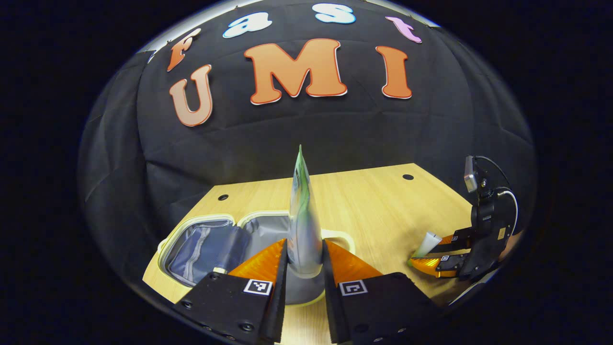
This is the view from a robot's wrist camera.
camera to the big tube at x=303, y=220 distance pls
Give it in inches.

4.2 in.

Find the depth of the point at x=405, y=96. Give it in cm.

44.2 cm.

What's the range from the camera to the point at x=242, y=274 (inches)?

2.9 in.

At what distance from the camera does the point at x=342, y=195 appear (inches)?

20.5 in.

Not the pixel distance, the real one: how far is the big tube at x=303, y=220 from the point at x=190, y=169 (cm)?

82.4 cm.

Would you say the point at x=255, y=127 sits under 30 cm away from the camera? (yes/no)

No.

